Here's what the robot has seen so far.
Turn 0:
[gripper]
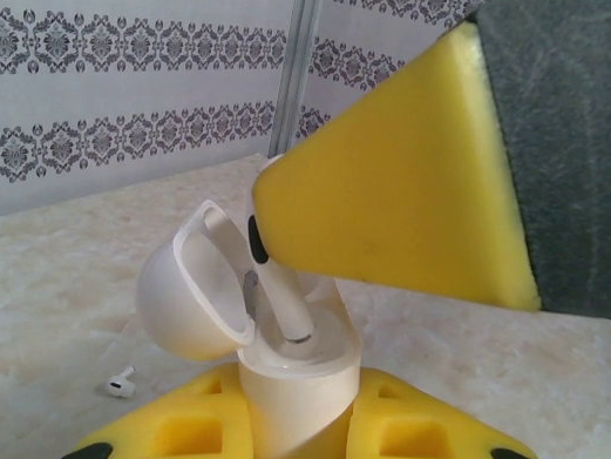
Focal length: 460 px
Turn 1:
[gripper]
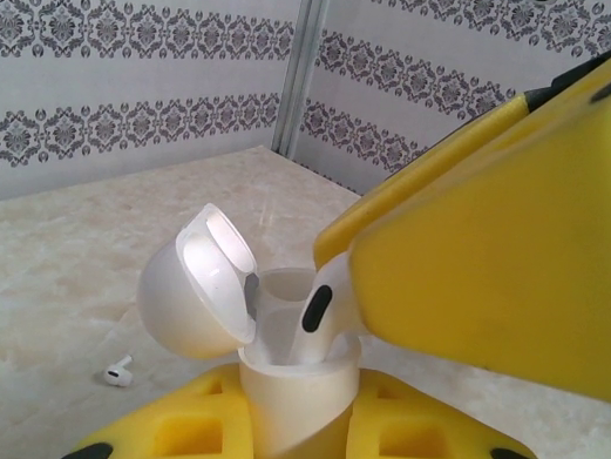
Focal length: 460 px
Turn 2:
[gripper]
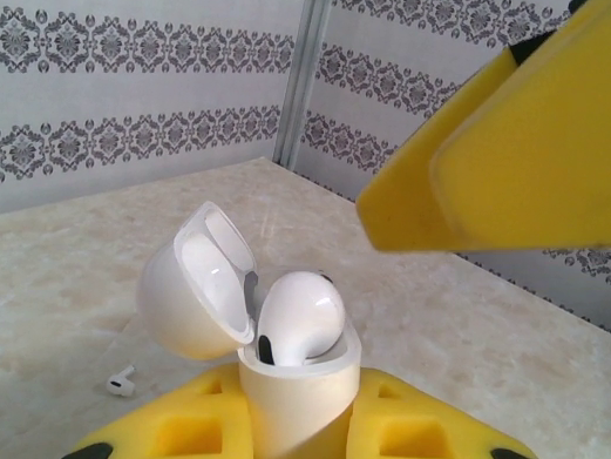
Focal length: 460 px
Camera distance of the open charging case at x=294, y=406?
71 mm

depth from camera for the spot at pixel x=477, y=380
491 mm

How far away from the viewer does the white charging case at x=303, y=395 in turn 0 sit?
71 mm

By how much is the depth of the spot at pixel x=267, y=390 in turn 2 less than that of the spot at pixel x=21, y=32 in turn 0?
437 mm

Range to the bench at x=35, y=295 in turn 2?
453 mm

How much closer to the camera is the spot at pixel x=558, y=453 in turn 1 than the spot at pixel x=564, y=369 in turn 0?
105 mm

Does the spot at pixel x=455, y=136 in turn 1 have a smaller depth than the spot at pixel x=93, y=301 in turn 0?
Yes

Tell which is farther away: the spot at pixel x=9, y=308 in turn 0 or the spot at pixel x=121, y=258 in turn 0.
The spot at pixel x=121, y=258 in turn 0

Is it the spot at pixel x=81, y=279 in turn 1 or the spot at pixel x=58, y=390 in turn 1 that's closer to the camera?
The spot at pixel x=58, y=390 in turn 1

